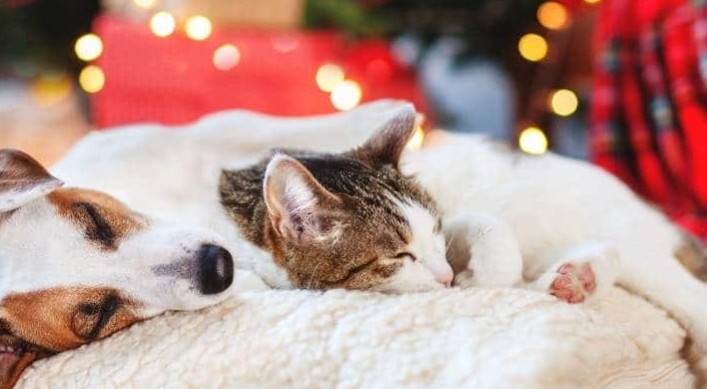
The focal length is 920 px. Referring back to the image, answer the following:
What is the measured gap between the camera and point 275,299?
952mm

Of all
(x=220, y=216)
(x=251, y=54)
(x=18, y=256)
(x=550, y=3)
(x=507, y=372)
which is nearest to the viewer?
(x=507, y=372)

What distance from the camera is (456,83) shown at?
3457 millimetres

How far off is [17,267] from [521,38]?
6.86 feet

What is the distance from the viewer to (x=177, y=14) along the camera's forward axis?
7.43 ft

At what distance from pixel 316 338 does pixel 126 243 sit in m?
0.22

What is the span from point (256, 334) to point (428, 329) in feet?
0.56

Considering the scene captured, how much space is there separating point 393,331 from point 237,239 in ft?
0.87

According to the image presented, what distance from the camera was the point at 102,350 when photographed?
941 mm

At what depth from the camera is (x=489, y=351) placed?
0.82m

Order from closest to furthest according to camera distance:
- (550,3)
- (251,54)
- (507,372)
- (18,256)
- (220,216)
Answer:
(507,372) < (18,256) < (220,216) < (251,54) < (550,3)

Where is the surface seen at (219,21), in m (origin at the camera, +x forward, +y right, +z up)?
(2.30, -0.34, 0.43)

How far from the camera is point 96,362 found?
93cm

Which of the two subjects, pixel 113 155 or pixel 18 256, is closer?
pixel 18 256

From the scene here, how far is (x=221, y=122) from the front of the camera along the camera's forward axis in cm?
120

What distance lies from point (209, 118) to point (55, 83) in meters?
1.75

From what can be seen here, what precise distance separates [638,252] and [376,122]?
0.37 m

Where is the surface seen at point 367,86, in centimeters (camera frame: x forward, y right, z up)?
(250, 4, 29)

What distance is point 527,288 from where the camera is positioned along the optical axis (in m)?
1.03

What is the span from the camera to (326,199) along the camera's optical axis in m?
0.97

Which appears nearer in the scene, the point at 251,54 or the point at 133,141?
the point at 133,141

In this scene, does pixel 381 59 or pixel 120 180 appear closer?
pixel 120 180

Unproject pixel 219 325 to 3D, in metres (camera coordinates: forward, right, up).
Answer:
(0.94, -0.14, -0.13)
